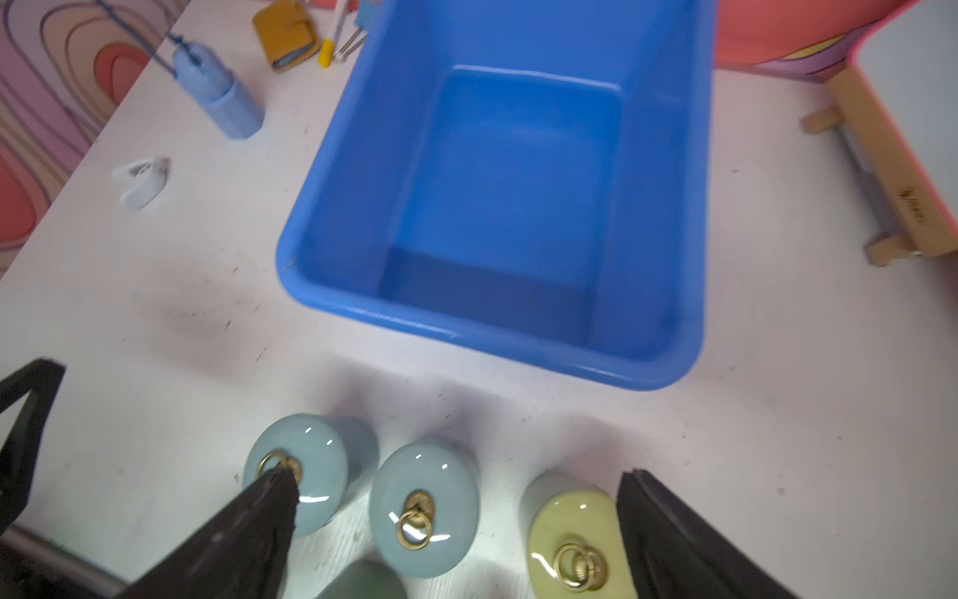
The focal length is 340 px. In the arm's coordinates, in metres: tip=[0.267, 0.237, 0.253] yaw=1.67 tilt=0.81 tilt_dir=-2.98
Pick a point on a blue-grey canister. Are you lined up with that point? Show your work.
Blue-grey canister: pixel (321, 455)
Spot straight below the gripper: (482, 447)
Error right in the picture ≈ -0.117 m
Error up in the picture ≈ -0.001 m
Picture right, in the arm's axes = (cos(yaw), sin(yaw)) = (cos(1.67), sin(1.67)) = (-0.099, 0.995)
Picture up, in the arm's axes = (-sin(yaw), cos(yaw)) = (-0.995, -0.099)
Move = error right × picture right + error up × picture up = -0.117 × (-0.099, 0.995) + (-0.001) × (-0.995, -0.099) = (0.013, -0.116) m
New position = tip + move = (0.267, 0.237) + (0.013, -0.116) = (0.280, 0.121) m
Length of the move = √(0.013² + (-0.116)²) = 0.117 m
Lined up (within 0.02 m)? 0.117 ≥ 0.02, so no
